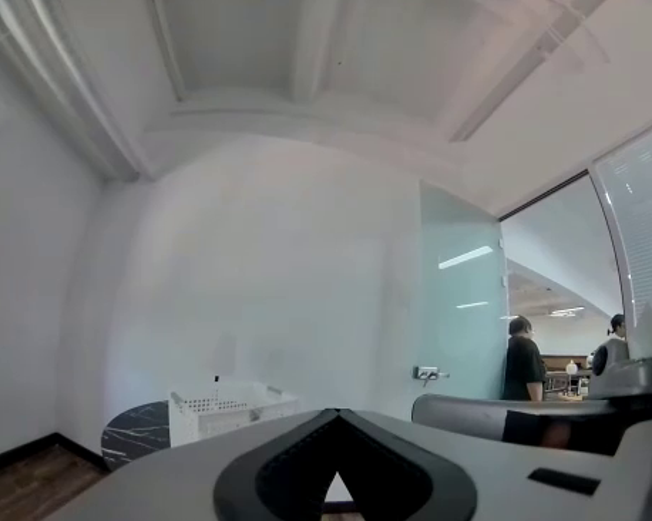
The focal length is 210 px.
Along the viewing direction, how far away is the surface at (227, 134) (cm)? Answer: Around 153.0 centimeters
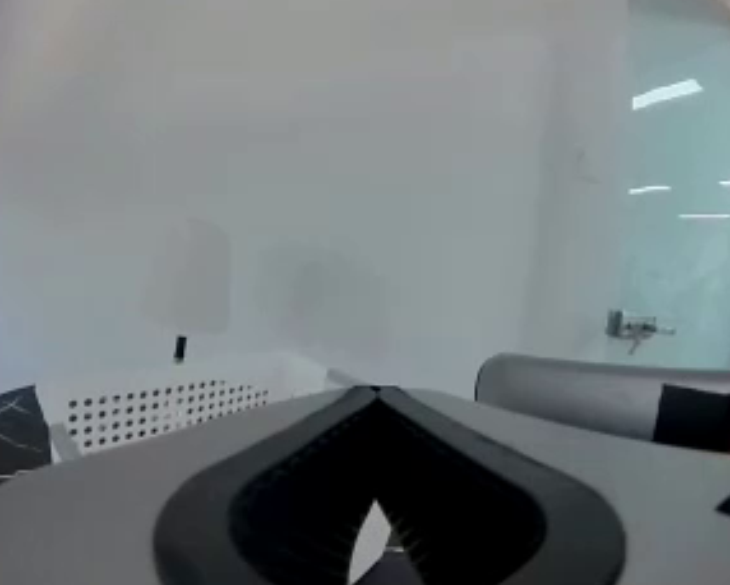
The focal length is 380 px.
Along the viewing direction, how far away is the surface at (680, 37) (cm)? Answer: Around 90.9 centimeters
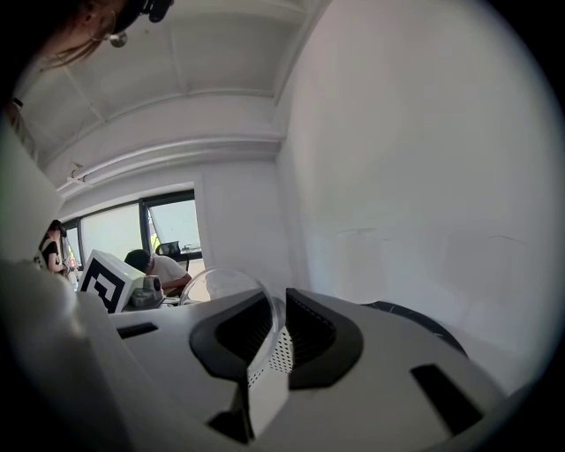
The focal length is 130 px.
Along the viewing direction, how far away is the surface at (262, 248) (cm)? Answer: Around 163.5 centimeters
